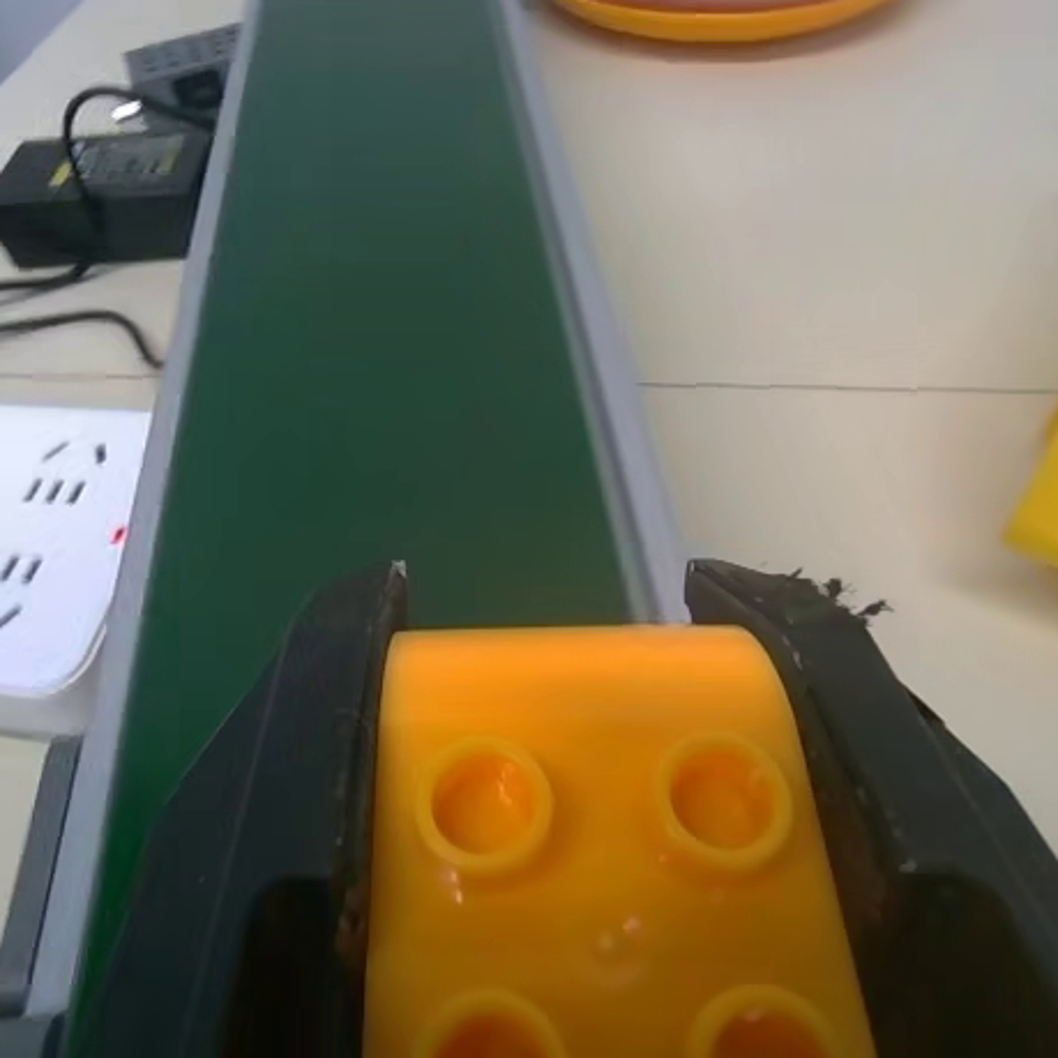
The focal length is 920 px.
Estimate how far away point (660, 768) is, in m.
0.067
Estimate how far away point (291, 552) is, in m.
0.163
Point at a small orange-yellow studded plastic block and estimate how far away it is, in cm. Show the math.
Pixel: (602, 840)
Endpoints: (379, 842), (821, 842)
Span in the image = 821 - 379 = 442 px
Actual span: about 3.2 cm
Depth = focal length * actual span / span in the image = 920 * 3.2 / 442 = 6.7 cm
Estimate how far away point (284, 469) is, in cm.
17.7
